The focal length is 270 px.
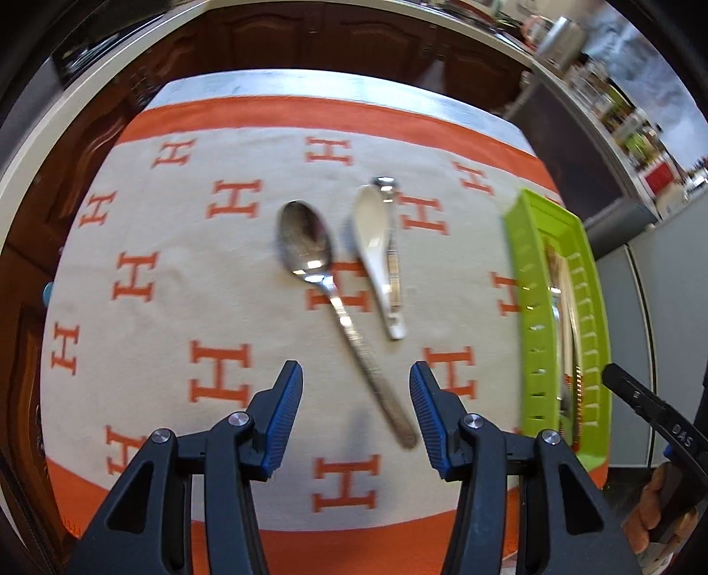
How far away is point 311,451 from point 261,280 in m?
0.13

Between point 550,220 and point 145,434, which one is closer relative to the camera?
point 145,434

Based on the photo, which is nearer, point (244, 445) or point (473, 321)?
point (244, 445)

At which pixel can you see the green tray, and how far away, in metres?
(529, 319), 0.220 metres

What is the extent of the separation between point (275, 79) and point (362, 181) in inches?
10.07

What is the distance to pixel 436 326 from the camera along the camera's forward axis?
0.708ft

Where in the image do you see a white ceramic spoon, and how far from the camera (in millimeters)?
[374, 239], 219 millimeters

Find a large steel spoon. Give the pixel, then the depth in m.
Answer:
(309,252), 0.198 m

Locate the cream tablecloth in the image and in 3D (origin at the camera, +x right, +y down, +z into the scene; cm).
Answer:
[176,274], at (-14.2, -2.1, 18.7)

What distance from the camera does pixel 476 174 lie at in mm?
292

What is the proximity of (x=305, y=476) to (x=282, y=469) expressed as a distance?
0.055 ft

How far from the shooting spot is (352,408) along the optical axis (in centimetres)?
18.4

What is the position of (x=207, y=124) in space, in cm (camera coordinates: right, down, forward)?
(-17.4, -21.2, 24.3)

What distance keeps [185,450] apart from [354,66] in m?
1.01

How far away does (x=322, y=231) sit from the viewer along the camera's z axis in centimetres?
19.9

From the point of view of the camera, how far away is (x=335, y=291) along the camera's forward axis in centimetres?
20.6

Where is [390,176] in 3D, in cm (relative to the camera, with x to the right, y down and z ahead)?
(4.0, -12.7, 25.8)

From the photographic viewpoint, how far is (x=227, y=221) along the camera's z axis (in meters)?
0.21

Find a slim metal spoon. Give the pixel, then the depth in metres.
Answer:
[392, 265], 0.222 metres

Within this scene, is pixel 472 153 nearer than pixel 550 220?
No

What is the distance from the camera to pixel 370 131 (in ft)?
0.91

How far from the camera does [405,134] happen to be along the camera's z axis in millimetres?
289
